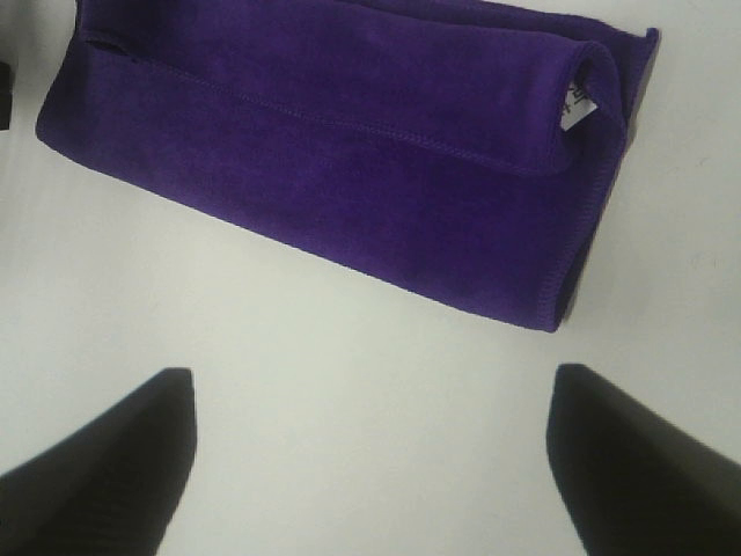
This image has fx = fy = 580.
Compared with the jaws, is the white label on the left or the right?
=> right
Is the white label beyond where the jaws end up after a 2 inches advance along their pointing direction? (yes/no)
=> yes
